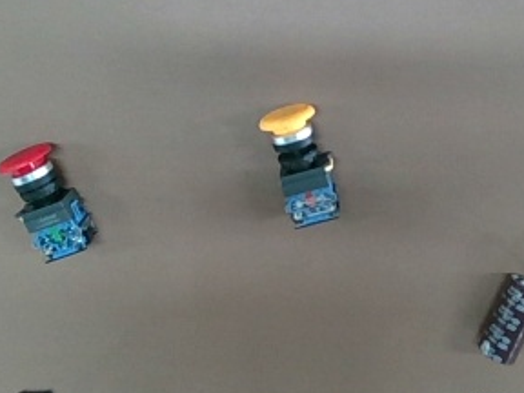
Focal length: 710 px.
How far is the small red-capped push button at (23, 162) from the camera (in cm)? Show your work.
Physical size ≈ 3.8 cm
Edge pixels: (2, 174), (54, 147)
Size in pixels = sqrt((54 - 2)^2 + (174 - 147)^2) = 59 px
Depth = focal length * physical size / size in pixels = 710 * 3.8 / 59 = 45.7 cm
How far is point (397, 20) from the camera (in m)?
0.476
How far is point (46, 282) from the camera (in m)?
0.531
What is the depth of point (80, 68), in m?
0.486
